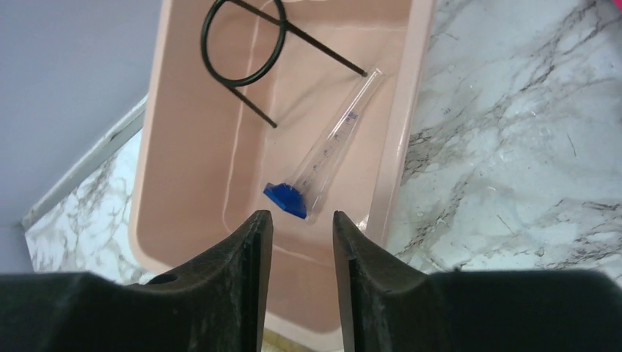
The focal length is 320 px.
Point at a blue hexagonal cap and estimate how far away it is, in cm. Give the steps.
Pixel: (288, 200)
Endpoints: (270, 183), (307, 214)
Size in pixels = sqrt((307 - 270)^2 + (214 - 183)^2) = 48 px
True size: about 5.1 cm
Depth = focal length * true size / size in pixels = 320 * 5.1 / 48 = 34.0 cm
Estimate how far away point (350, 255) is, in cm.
9.2
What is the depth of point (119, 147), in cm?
50.5
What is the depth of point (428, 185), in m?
0.307
